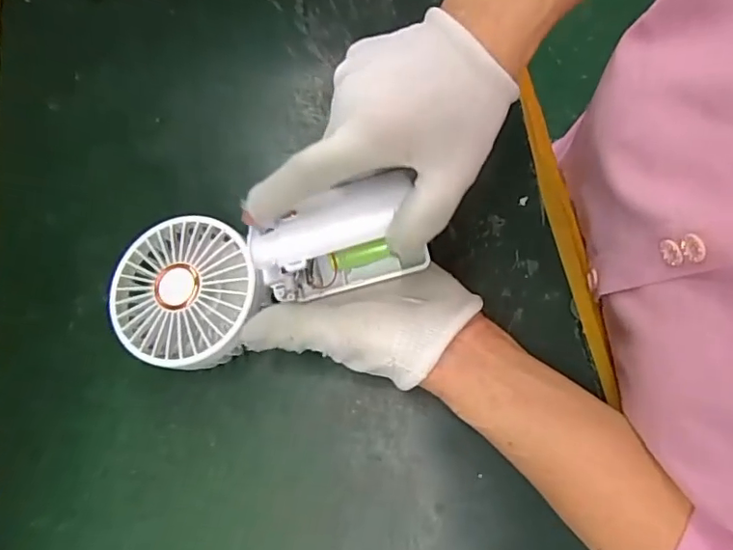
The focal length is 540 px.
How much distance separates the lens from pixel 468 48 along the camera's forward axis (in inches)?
9.92

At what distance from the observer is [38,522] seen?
0.33 meters

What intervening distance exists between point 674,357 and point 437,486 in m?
0.16

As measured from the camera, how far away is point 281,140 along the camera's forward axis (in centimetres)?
40.2

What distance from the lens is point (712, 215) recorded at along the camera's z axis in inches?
8.45

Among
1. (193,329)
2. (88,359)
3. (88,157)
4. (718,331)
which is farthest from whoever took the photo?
(88,157)

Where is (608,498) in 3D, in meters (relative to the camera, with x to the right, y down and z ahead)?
(0.122, 0.112, 0.264)

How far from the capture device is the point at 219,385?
34.6 cm

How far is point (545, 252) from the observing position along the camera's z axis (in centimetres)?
35.6

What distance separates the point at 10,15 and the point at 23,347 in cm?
27.1

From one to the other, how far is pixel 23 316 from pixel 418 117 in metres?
0.29

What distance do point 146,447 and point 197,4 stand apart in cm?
33.0

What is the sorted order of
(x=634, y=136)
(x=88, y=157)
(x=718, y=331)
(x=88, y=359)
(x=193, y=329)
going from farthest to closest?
(x=88, y=157)
(x=88, y=359)
(x=193, y=329)
(x=634, y=136)
(x=718, y=331)

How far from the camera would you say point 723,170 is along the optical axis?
0.705ft

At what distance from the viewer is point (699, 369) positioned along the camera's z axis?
223mm

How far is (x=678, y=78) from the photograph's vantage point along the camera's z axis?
236 mm

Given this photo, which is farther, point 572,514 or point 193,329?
point 193,329

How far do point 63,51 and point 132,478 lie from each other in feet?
1.04

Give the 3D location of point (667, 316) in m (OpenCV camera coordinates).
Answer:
(0.140, 0.019, 0.242)

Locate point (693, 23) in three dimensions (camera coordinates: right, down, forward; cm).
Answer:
(14.5, -11.2, 23.0)

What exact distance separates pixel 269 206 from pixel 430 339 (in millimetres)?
107

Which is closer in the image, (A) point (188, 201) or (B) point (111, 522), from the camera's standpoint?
(B) point (111, 522)

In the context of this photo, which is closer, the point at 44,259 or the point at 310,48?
the point at 44,259
